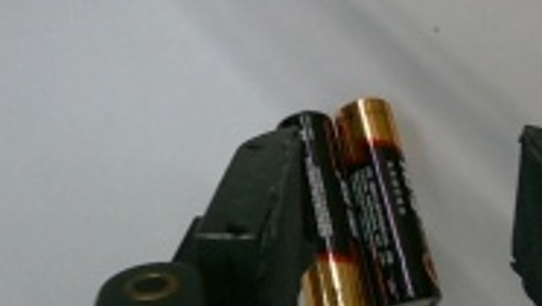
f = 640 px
distance camera to the spot at pixel 423,27: 17.0 cm
distance from camera to the spot at pixel 39,30: 18.8 cm
the spot at pixel 225,150 depth (from camera): 16.1 cm
the spot at pixel 59,170 observed depth: 16.5 cm
camera-to-spot at pixel 377,88 distance: 16.3 cm
measured distance the spot at pixel 225,150 to the spot at pixel 53,129: 4.6 cm
the spot at pixel 53,129 depth: 17.1 cm
lens-to-spot at pixel 167,83 distance: 17.3 cm
